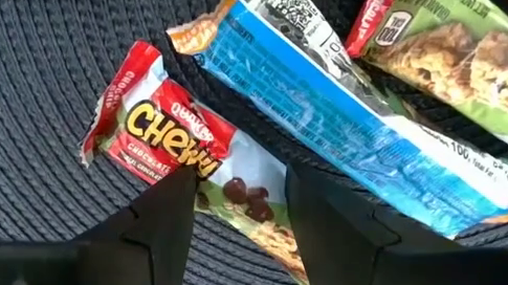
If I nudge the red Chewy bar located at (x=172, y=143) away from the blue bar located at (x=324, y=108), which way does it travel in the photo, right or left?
left
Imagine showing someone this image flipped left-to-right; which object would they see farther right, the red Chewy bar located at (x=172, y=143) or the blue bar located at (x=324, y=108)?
the red Chewy bar
